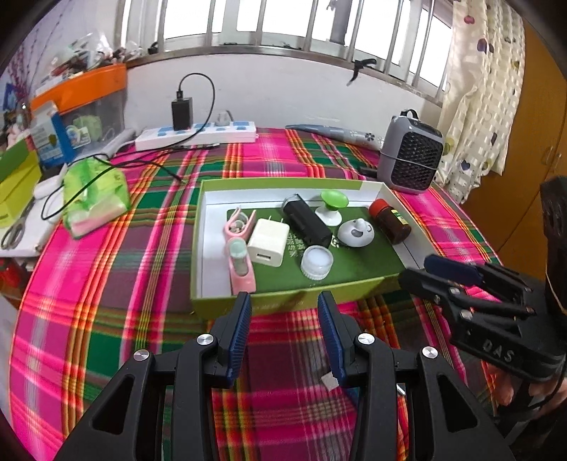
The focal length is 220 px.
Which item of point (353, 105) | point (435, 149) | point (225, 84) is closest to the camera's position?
point (435, 149)

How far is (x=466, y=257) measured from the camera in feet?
0.813

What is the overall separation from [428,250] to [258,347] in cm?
20.3

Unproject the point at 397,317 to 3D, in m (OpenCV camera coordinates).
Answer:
(0.108, 0.071, 0.175)

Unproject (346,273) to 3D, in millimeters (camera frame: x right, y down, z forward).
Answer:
(63, 31, 203)

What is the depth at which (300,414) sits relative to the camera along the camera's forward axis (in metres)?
0.115

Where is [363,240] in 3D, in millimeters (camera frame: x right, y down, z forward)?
(82, 0, 211)

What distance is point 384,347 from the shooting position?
0.069m

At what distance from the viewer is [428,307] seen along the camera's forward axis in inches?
7.28

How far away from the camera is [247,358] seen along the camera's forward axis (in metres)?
0.140

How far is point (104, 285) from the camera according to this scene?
155 millimetres

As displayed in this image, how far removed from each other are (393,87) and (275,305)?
30.43 inches

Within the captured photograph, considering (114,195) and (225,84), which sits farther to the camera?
(225,84)

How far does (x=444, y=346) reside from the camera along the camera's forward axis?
153 mm

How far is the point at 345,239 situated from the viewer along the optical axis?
219mm

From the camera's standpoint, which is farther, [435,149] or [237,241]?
[435,149]

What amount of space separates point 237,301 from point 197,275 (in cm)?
6.7

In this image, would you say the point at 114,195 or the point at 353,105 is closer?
the point at 114,195

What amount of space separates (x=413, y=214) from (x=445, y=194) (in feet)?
0.694

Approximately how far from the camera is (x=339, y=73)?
0.494 m

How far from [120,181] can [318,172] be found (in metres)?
0.300

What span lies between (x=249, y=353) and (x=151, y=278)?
0.110 m

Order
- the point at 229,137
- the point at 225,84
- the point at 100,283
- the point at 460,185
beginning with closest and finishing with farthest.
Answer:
1. the point at 100,283
2. the point at 229,137
3. the point at 225,84
4. the point at 460,185
